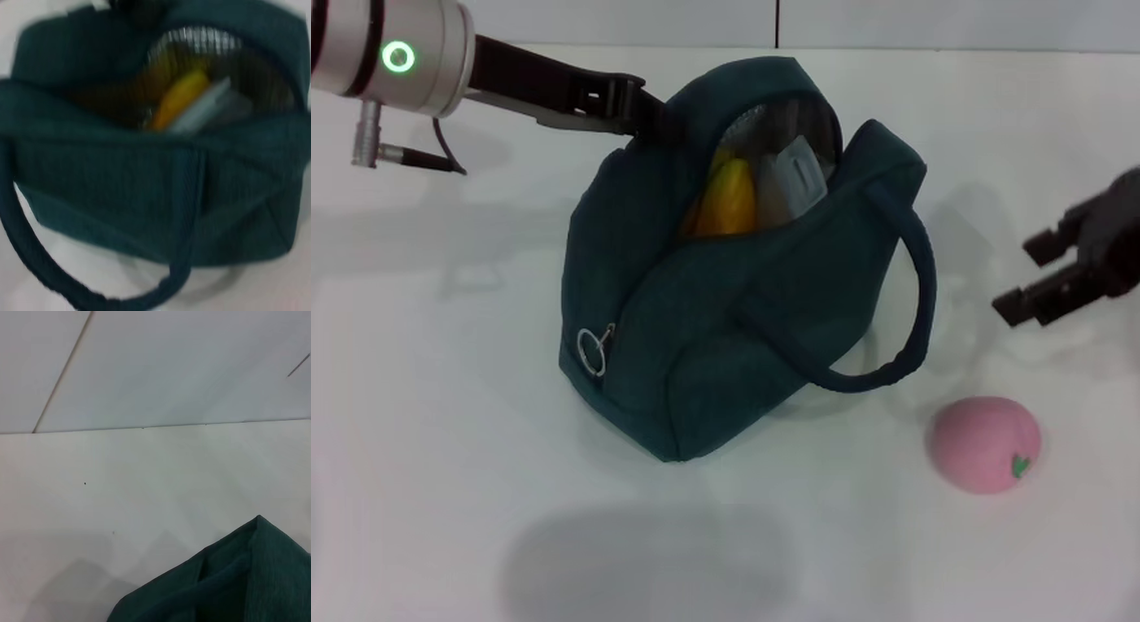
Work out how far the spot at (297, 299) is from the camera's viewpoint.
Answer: 30.7 cm.
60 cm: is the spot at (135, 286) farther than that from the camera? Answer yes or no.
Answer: No.
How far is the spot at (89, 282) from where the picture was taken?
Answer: 34.8 cm.
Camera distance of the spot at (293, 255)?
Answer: 32.5 cm.
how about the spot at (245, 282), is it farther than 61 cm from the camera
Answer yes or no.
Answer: No.
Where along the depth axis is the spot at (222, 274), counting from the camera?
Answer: 32.5 cm.
